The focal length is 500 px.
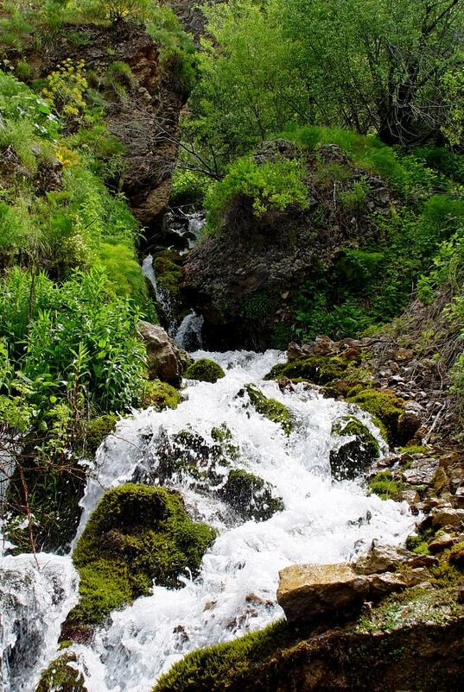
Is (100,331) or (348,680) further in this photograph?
(100,331)

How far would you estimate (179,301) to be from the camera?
10984mm

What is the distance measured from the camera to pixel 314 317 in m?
9.33

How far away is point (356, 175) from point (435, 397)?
640cm

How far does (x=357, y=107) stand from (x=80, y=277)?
998cm

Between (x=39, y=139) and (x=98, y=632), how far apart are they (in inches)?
340

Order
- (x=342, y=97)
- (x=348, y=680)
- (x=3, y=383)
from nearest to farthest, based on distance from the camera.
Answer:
(x=348, y=680)
(x=3, y=383)
(x=342, y=97)

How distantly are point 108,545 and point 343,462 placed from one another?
2.56 meters

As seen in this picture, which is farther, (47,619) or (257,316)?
(257,316)

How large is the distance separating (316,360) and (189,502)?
4.00 m

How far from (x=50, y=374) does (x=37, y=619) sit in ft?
7.60

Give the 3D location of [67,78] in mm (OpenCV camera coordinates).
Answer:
(-4344, -7099, 13234)

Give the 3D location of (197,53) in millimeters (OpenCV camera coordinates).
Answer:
(-1062, -9017, 15375)

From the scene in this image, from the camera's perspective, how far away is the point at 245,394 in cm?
639

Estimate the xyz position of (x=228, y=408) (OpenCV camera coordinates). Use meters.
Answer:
(-0.04, 0.78, 6.20)

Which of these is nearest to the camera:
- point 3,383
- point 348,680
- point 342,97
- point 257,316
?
point 348,680

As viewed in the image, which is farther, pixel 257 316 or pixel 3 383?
pixel 257 316

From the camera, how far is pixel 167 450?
5059mm

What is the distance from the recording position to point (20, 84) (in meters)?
10.6

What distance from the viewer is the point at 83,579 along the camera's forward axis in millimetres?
3709

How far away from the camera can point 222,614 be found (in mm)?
3195

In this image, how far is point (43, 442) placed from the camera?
458 cm

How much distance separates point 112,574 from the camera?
12.4 feet
